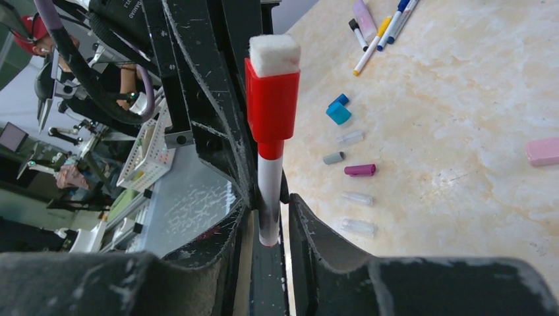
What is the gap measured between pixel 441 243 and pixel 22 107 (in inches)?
135.94

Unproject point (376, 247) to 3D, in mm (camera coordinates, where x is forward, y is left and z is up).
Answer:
(310, -105, -95)

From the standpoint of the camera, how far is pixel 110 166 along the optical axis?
3.587 meters

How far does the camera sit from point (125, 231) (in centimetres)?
82.4

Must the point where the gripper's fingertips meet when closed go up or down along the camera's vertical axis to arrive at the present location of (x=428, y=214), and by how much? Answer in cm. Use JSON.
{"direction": "down", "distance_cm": 3.5}

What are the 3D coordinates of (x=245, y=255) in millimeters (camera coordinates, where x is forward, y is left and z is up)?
(108, 13, -36)

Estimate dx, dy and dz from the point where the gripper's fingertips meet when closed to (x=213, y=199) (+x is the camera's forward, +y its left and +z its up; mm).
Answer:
(449, 134, -63)

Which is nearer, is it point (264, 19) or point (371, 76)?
point (264, 19)

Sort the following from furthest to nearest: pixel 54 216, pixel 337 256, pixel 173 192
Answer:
pixel 54 216 > pixel 173 192 > pixel 337 256

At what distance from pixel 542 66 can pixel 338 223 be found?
10.39 inches

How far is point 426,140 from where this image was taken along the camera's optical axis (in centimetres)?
32.6

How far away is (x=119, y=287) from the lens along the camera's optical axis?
0.104ft

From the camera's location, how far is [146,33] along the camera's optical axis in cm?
21.3

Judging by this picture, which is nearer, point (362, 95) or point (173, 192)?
point (362, 95)

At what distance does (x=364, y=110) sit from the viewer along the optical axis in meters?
0.421

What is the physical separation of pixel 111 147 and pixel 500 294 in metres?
3.973

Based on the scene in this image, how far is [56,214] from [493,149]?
158.36 inches

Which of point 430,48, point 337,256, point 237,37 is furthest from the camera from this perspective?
point 430,48

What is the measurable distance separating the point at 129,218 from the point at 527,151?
981mm

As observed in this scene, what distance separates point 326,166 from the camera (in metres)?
0.421

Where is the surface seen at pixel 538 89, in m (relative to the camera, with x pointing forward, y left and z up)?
(0.268, -0.247, 0.067)

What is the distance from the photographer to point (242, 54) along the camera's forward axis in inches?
5.65

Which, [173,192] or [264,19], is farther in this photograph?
[173,192]

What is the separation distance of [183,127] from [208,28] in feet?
0.222

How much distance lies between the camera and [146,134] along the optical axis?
40.80 inches

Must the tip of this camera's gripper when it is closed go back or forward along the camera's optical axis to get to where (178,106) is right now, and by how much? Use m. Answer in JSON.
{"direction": "forward", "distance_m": 0.031}

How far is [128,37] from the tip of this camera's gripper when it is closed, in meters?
0.172
